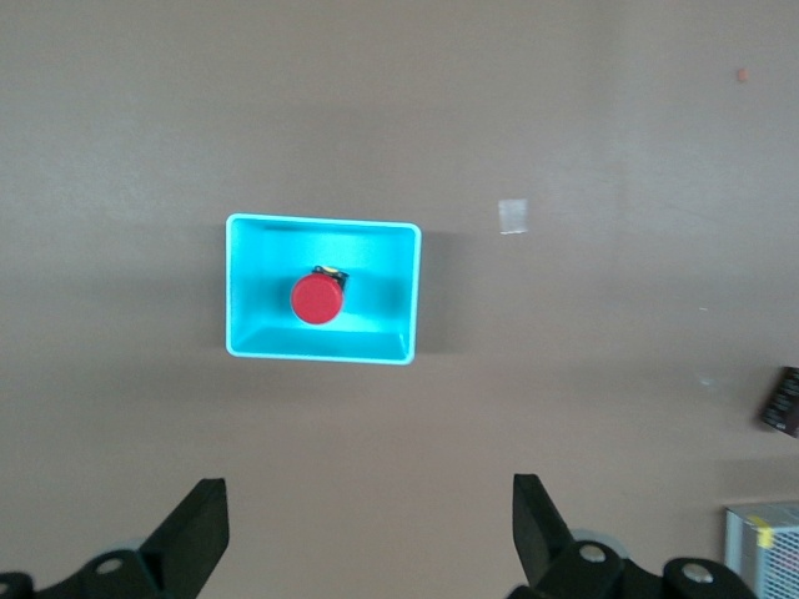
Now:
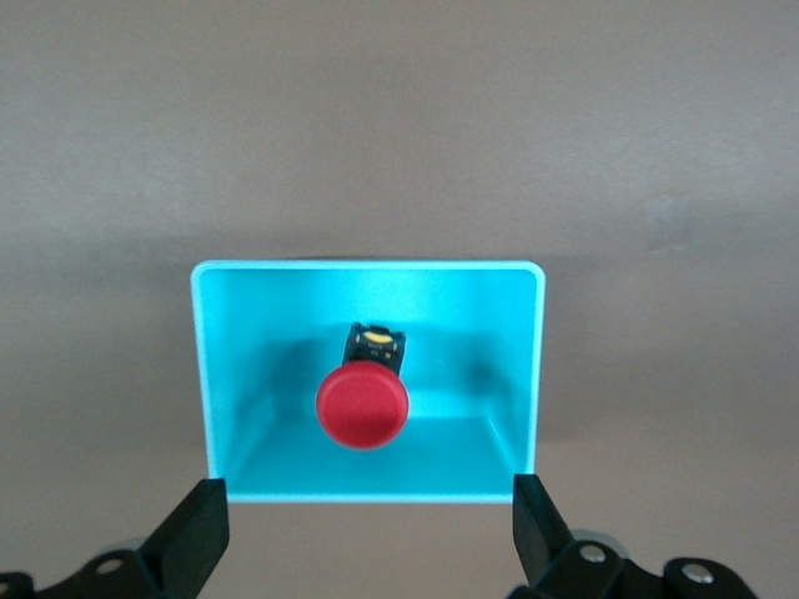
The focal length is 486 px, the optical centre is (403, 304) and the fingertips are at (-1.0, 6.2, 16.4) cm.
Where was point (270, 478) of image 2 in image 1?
[261, 346]
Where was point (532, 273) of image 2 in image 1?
[413, 231]
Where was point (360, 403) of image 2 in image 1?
[314, 296]
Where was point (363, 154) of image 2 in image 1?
[329, 164]
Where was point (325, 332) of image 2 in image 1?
[298, 272]
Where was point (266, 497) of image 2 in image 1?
[258, 355]
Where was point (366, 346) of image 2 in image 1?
[322, 273]
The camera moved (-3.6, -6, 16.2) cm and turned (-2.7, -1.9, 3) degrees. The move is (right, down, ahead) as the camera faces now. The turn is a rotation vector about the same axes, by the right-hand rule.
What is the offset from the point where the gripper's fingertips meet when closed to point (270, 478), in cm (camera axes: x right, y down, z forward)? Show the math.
Match in image 1: (261, 346)
Lens distortion: small
With the camera's turn undone = (261, 346) rotated by (2.7, 1.9, -3) degrees = (281, 330)
Disparity in y = 330 - 478 = -148 px
Pixels from centre = 330 - 304 = 26 px
Depth = (focal length * move down - pixels from centre * move ahead) / disparity = (486 * (-6) - 26 * 16.2) / (-148) = (-2916 - 421.2) / (-148) = -3337.2 / (-148) = 22.5 cm
Right of the camera = (x - centre x) * depth / focal length = (270 - 403) * 22.5 / 486 = -6.2 cm
Down from the camera = (y - centre y) * depth / focal length = (478 - 304) * 22.5 / 486 = 8.1 cm
Offset = (right, down, depth) - fingertips = (-6.2, 8.1, 22.5) - (-1.0, 6.2, 16.4) = (-5.2, 1.9, 6.1) cm
Between the fingers? no
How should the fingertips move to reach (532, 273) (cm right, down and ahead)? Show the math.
Match in image 1: (413, 231)
Lens distortion: small
With the camera's turn undone = (413, 231) rotated by (2.7, 1.9, -3) degrees = (425, 206)
Disparity in x = 425 - 532 = -107 px
Pixels from centre = 425 - 403 = 22 px
Depth = (focal length * move right - pixels from centre * move ahead) / disparity = (486 * (-3.6) - 22 * 16.2) / (-107) = (-1749.6 - 356.4) / (-107) = -2106 / (-107) = 19.7 cm
Right of the camera = (x - centre x) * depth / focal length = (532 - 403) * 19.7 / 486 = 5.2 cm
Down from the camera = (y - centre y) * depth / focal length = (273 - 304) * 19.7 / 486 = -1.3 cm
Offset = (right, down, depth) - fingertips = (5.2, -1.3, 19.7) - (-1.0, 6.2, 16.4) = (6.2, -7.5, 3.3) cm
Between the fingers? no
